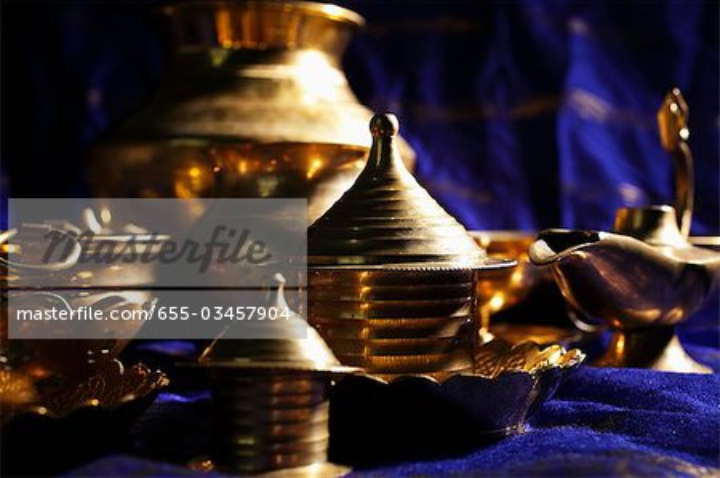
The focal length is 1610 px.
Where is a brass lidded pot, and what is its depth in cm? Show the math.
Position in the image: (394, 272)
Edge pixels: (375, 115), (416, 371)
Size in the image = √((416 - 375)² + (371 - 115)²) = 259 px
Actual size ≈ 9.0 cm
Depth = focal length · actual size / size in the image = 1610 · 9.0 / 259 = 55.9 cm
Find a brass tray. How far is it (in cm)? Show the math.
Position in the image: (445, 405)
Edge pixels: (330, 440), (580, 363)
Size in the image = √((580 - 330)² + (440 - 363)²) = 262 px
Actual size ≈ 8.8 cm
Depth = focal length · actual size / size in the image = 1610 · 8.8 / 262 = 54.1 cm
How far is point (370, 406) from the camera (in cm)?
54.3
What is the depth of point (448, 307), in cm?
56.4
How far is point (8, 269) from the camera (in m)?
0.57
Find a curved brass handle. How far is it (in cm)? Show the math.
Position in the image: (679, 154)
Edge pixels: (671, 90), (687, 237)
Size in the image = √((687 - 671)² + (237 - 90)²) = 148 px
Actual size ≈ 6.8 cm
Depth = focal length · actual size / size in the image = 1610 · 6.8 / 148 = 74.0 cm
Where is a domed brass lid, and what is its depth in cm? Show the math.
Position in the image: (391, 219)
Edge pixels: (340, 199), (511, 266)
Size in the image = √((511 - 340)² + (266 - 199)²) = 184 px
Actual size ≈ 6.4 cm
Depth = focal length · actual size / size in the image = 1610 · 6.4 / 184 = 56.0 cm
